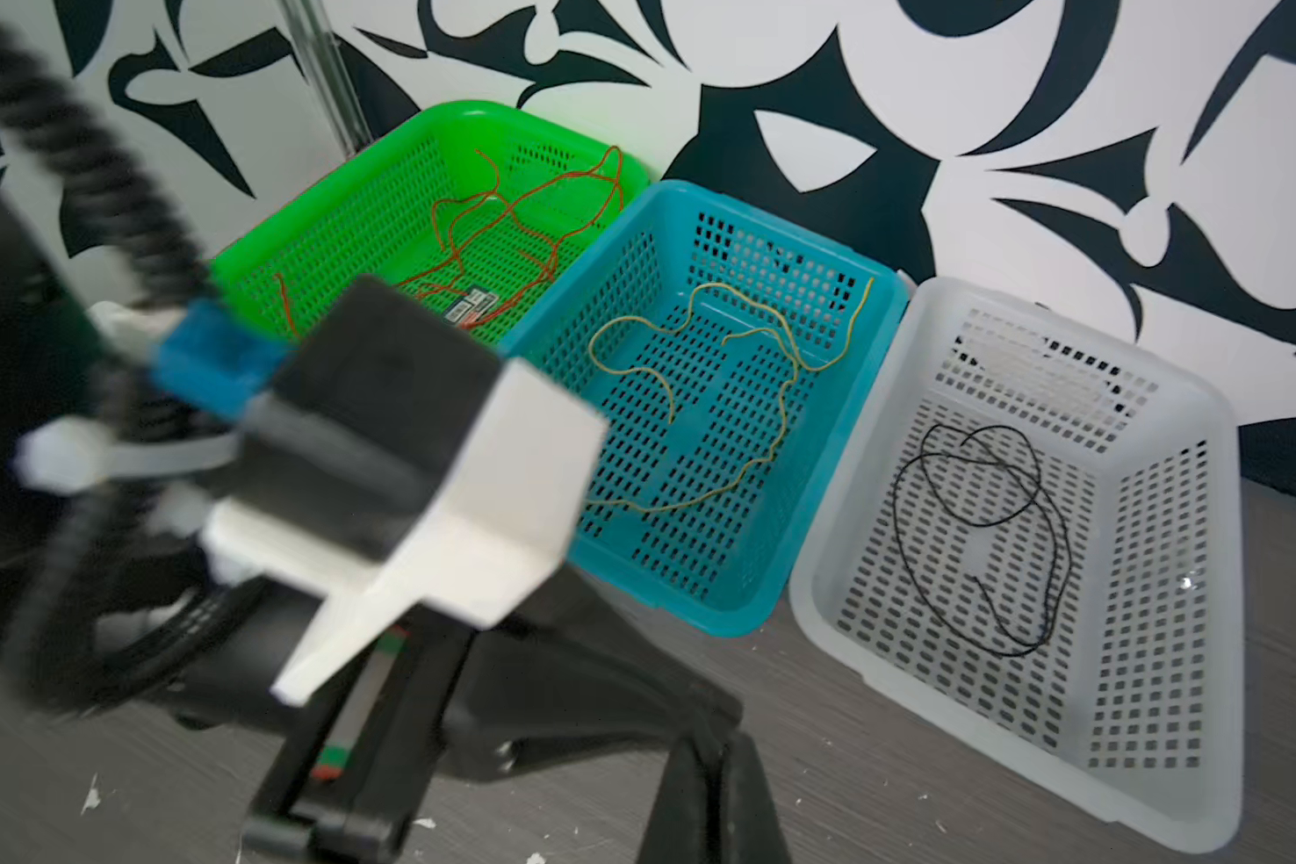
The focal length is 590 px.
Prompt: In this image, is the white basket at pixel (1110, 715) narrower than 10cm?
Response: nope

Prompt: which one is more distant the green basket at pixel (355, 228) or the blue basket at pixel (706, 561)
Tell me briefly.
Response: That would be the green basket.

